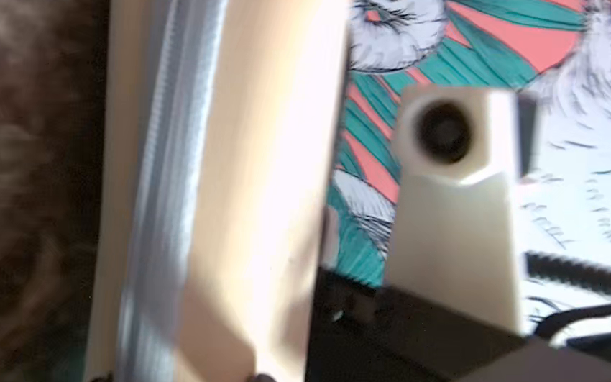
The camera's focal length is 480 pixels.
Could you tell me how far apart the spot at (249, 273) and the spot at (288, 292) really are? -> Approximately 0.013 meters.
How far apart are the spot at (439, 71) and the spot at (240, 40) in real space, point to point? -> Approximately 0.705 meters.
What's the camera depth reading for the spot at (406, 247)? -> Approximately 0.212 meters.
Please determine how far apart the spot at (54, 314) and the spot at (406, 247) are. -> Approximately 0.141 meters.
